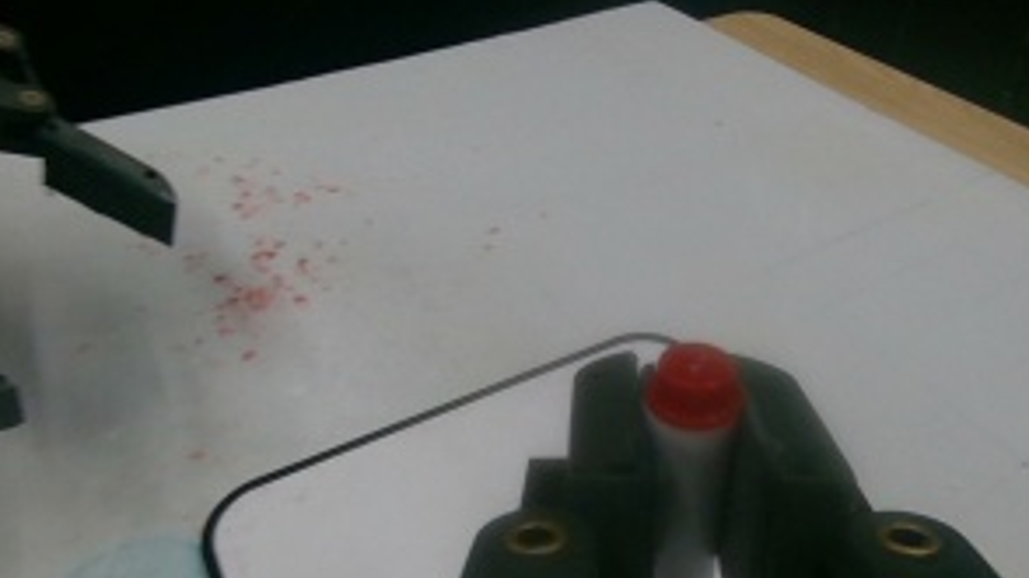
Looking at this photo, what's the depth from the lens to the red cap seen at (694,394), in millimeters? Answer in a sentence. Looking through the camera, the red cap seen at (694,394) is about 88 mm away.
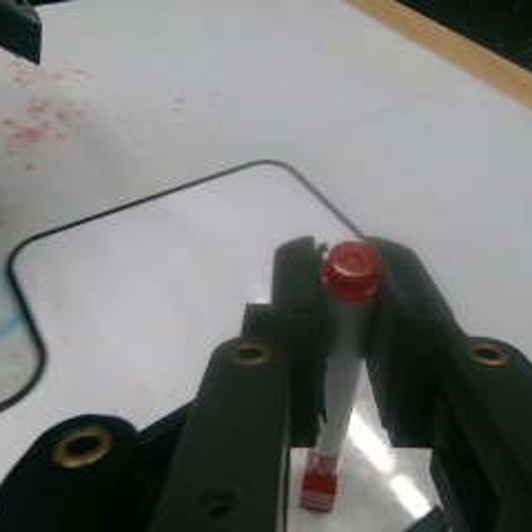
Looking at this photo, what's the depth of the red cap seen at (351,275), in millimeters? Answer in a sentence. Looking through the camera, the red cap seen at (351,275) is about 87 mm away.
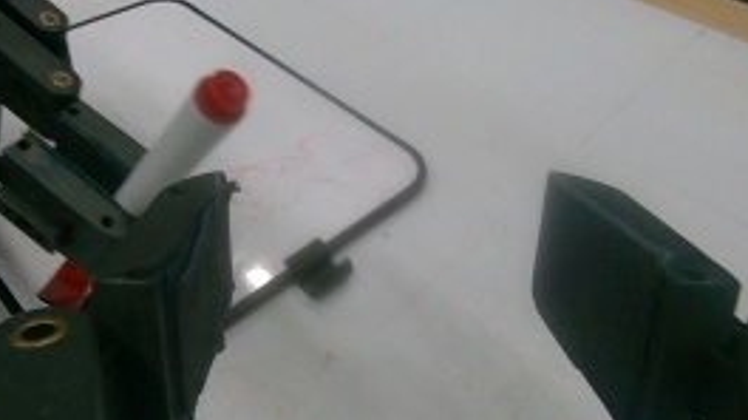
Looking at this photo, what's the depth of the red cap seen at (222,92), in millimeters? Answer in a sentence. Looking through the camera, the red cap seen at (222,92) is about 125 mm away.
